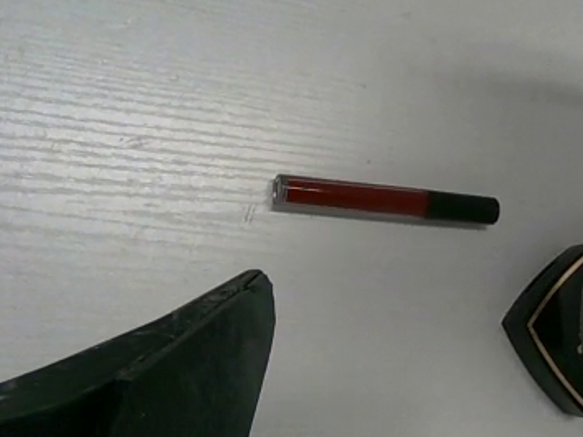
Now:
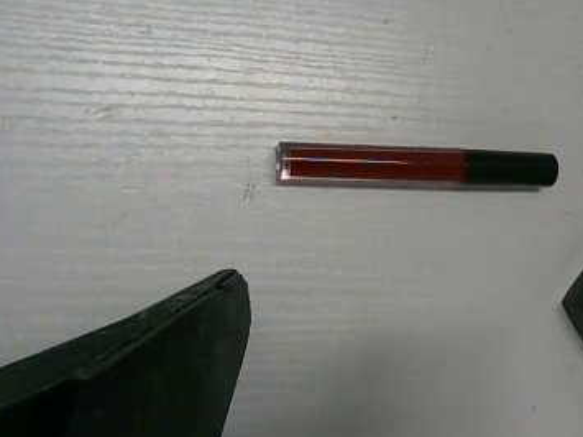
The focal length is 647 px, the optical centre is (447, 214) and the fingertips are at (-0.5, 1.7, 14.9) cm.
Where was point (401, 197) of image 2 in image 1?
[373, 227]
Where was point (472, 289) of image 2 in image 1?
[428, 307]
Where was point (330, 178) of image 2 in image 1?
[318, 206]
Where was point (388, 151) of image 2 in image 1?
[365, 187]
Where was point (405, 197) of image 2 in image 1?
[375, 227]
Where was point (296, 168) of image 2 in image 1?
[291, 196]
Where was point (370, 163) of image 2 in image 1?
[350, 196]
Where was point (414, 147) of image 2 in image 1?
[386, 185]
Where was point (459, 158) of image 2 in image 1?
[422, 196]
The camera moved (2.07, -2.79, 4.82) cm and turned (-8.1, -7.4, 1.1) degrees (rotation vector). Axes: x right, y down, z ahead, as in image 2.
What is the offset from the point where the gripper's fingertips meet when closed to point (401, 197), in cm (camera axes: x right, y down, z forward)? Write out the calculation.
In image 1: (373, 227)
Lens distortion: small
Corrected for the turn = (373, 227) rotated by (8.1, 7.4, -1.1) degrees = (456, 136)
Parallax in y = 136 - 197 = -61 px
Pixels from centre = 136 - 214 = -78 px
Depth = (focal length * move down - pixels from centre * move ahead) / parallax = (647 * (-2.79) - (-78) * 4.82) / (-61) = (-1805.13 - (-375.96)) / (-61) = -1429.17 / (-61) = 23.4 cm
Right of the camera = (x - centre x) * depth / focal length = (401 - 447) * 23.4 / 647 = -1.7 cm
Down from the camera = (y - centre y) * depth / focal length = (197 - 214) * 23.4 / 647 = -0.6 cm
Offset = (right, down, depth) - fingertips = (-1.7, -0.6, 23.4) - (-0.5, 1.7, 14.9) = (-1.2, -2.3, 8.5) cm
Between the fingers? no
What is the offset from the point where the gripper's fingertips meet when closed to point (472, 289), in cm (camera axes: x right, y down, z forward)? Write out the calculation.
In image 1: (428, 307)
Lens distortion: small
Corrected for the turn = (428, 307) rotated by (8.1, 7.4, -1.1) degrees = (513, 215)
Parallax in y = 215 - 289 = -74 px
Pixels from centre = 215 - 214 = 1 px
Depth = (focal length * move down - pixels from centre * move ahead) / parallax = (647 * (-2.79) - 1 * 4.82) / (-74) = (-1805.13 - 4.82) / (-74) = -1809.95 / (-74) = 24.5 cm
Right of the camera = (x - centre x) * depth / focal length = (472 - 447) * 24.5 / 647 = 0.9 cm
Down from the camera = (y - centre y) * depth / focal length = (289 - 214) * 24.5 / 647 = 2.8 cm
Offset = (right, down, depth) - fingertips = (0.9, 2.8, 24.5) - (-0.5, 1.7, 14.9) = (1.4, 1.1, 9.6) cm
Between the fingers? no
